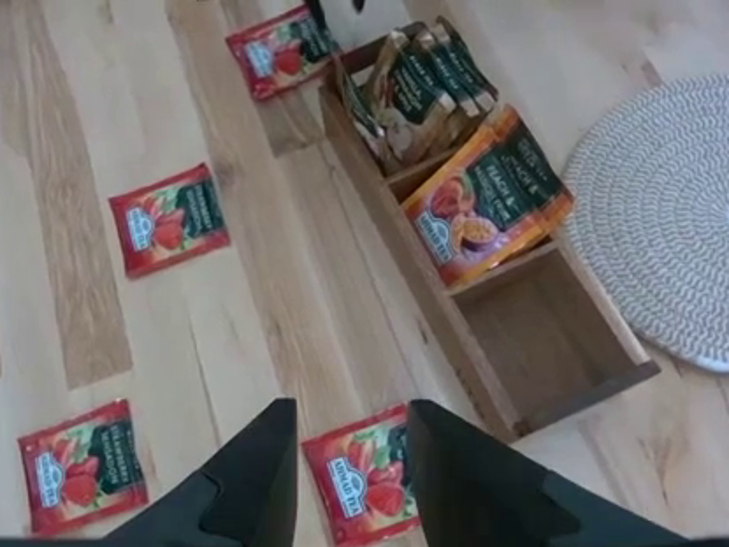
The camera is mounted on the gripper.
Compute the displacement from the fingertips to the round white woven disc near x=712, y=173 in the end-effector frame. No need to be exact. Write numbers in words.

twenty-four centimetres right, two centimetres up and twenty-six centimetres forward

The red sachet near x=357, y=456, relative to the gripper: left side or right side?

right

How far is the wooden tray near x=533, y=335 laterally from where the fingertips are? No need to be exact. Write numbers in words.

thirteen centimetres right

Report the depth value at the red sachet near x=357, y=456. No need to be exact. Write numbers in words.

thirty-three centimetres

Is the wooden tray near x=533, y=335 still farther away than 46 centimetres along the line the tool tip is pointing? True or false?

false

